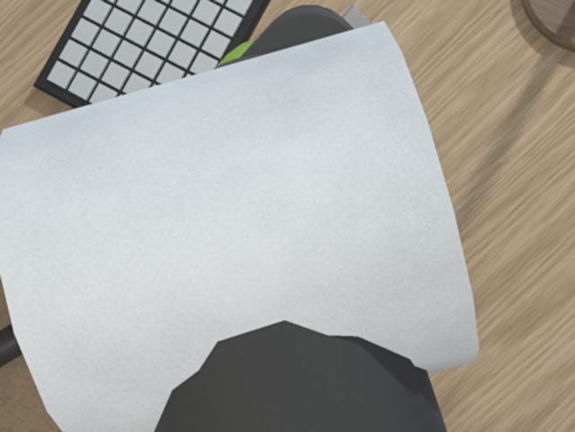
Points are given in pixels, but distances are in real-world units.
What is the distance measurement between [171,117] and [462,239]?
19.94 inches

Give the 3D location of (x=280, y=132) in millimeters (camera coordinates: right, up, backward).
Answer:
(-1, 18, -205)

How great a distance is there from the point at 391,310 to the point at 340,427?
0.028 metres

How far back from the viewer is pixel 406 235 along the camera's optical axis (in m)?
0.199

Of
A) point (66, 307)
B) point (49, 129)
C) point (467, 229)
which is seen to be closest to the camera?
point (66, 307)

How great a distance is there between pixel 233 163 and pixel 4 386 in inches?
21.92

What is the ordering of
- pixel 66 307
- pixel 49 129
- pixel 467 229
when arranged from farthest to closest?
pixel 467 229
pixel 49 129
pixel 66 307

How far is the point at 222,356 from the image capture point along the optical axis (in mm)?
204

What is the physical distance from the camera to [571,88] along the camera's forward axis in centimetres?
69.9

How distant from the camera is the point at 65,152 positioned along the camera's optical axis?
213 millimetres

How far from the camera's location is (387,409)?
0.205m

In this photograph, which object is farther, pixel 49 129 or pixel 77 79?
pixel 77 79

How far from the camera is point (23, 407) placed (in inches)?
27.54

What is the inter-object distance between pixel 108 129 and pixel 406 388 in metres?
0.092

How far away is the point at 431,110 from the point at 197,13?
0.194 metres

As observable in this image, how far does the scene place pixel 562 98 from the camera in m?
0.698

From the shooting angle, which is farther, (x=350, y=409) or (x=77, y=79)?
(x=77, y=79)

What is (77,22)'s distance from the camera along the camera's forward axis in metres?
0.717

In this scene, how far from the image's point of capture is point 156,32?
70.9 centimetres

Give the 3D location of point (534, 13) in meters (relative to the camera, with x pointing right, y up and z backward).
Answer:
(0.185, 0.152, -0.693)

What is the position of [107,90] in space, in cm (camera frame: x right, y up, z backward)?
(-13.8, 9.6, -70.6)

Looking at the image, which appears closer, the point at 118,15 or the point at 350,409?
the point at 350,409

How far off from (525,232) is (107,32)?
0.352 meters
